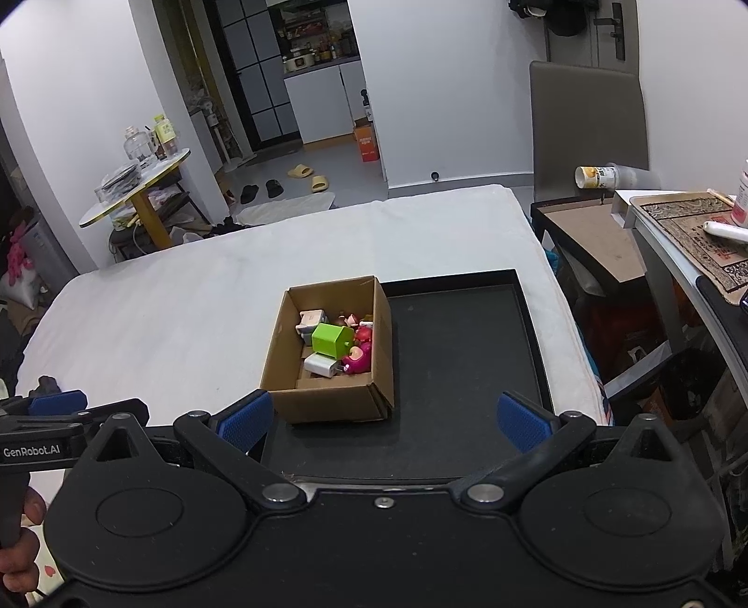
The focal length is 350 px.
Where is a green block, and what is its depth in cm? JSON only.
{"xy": [333, 340], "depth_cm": 49.9}
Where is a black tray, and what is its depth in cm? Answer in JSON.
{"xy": [440, 433], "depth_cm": 43.0}
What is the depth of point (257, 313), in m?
0.671
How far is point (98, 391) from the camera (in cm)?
60.1
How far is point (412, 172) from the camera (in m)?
1.739
